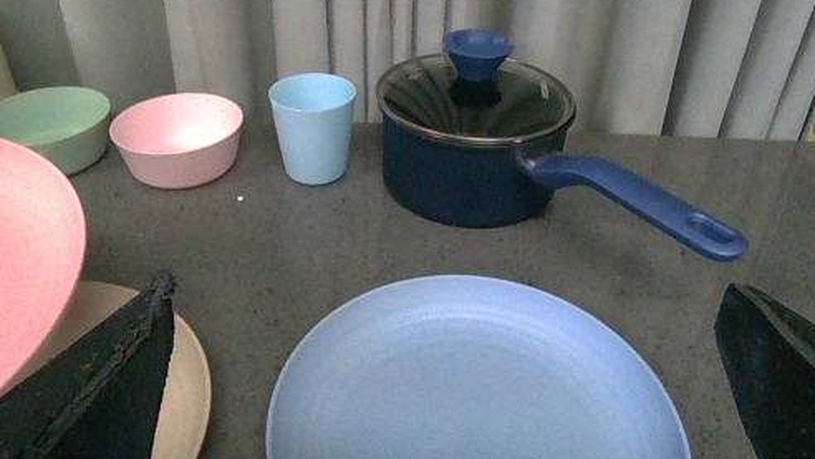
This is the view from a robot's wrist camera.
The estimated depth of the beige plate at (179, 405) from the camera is 373 mm.
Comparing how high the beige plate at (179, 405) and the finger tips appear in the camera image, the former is lower.
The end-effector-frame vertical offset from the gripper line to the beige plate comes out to 240 mm down.
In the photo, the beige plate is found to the left of the gripper.
